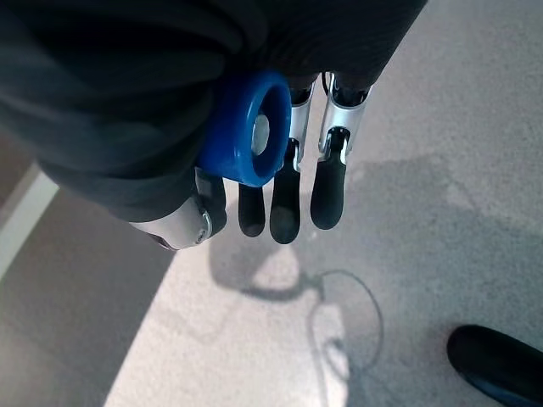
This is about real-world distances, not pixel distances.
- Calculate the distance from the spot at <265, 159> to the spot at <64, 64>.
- They're about 6.5 centimeters apart.
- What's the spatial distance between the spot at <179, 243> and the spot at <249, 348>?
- They're about 35.8 centimeters apart.
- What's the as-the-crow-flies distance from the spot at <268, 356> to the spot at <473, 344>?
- Roughly 26.5 centimeters.
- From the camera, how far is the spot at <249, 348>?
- Around 40.3 centimeters.
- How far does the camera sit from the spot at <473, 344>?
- The camera is 33.3 centimeters from the spot at <473, 344>.
